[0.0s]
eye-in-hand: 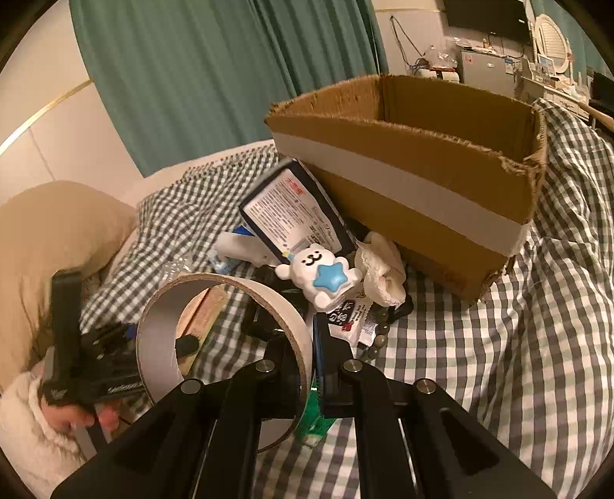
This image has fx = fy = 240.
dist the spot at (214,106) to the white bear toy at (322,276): 143.2 centimetres
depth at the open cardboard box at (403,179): 16.0 centimetres
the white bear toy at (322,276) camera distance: 19.8 centimetres
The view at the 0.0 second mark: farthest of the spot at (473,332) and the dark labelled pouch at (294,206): the dark labelled pouch at (294,206)
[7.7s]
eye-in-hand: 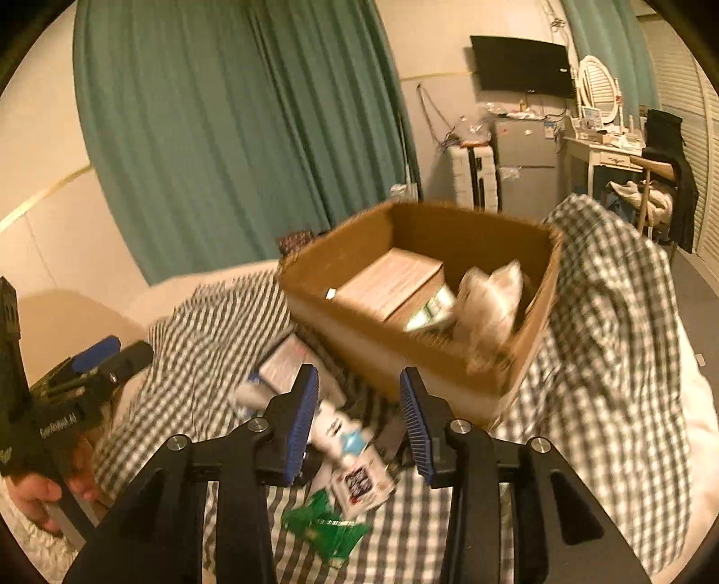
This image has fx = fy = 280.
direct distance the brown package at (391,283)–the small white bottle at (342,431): 16.1 centimetres
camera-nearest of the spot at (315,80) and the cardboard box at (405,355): the cardboard box at (405,355)
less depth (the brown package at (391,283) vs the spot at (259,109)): the brown package at (391,283)
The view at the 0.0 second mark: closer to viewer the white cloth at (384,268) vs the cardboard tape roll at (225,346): the white cloth
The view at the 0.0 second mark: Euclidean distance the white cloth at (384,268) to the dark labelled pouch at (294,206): 11.4 centimetres
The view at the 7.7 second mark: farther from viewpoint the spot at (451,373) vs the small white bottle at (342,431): the small white bottle at (342,431)
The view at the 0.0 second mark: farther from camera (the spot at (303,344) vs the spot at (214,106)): the spot at (214,106)
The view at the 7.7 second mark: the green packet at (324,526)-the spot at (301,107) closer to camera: the green packet at (324,526)
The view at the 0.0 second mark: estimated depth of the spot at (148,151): 88.0 centimetres
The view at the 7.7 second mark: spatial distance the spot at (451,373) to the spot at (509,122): 167.9 centimetres
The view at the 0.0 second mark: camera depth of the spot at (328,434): 15.7 centimetres
